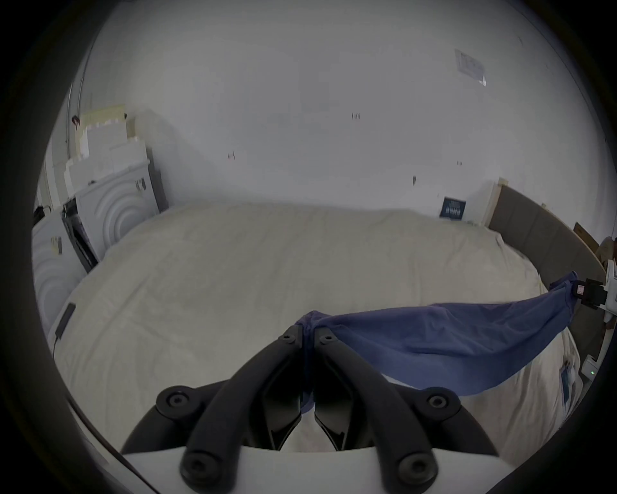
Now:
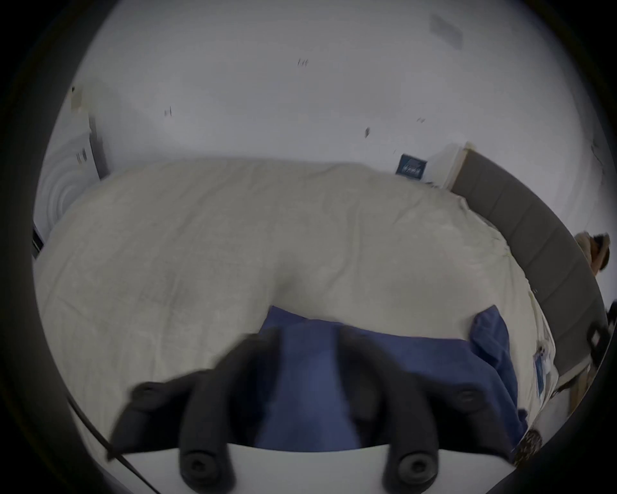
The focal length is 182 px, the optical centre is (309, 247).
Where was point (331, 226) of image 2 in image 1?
[397, 273]
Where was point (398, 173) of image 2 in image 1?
[442, 216]
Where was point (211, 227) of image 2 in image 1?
[301, 273]
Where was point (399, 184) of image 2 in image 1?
[444, 228]
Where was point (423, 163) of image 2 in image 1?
[463, 203]
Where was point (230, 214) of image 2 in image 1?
[314, 262]
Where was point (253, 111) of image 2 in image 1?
[314, 162]
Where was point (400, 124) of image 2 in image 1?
[441, 170]
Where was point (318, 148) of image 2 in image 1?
[372, 197]
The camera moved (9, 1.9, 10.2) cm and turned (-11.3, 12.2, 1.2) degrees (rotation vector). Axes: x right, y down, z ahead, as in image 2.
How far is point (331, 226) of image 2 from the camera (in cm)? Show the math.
Same point in image 1: (397, 273)
Lens distortion: too large to triangulate
Depth by eye ≈ 40.6 cm
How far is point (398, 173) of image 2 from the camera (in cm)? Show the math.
Same point in image 1: (442, 216)
Lens distortion: too large to triangulate
Depth by eye ≈ 85.9 cm
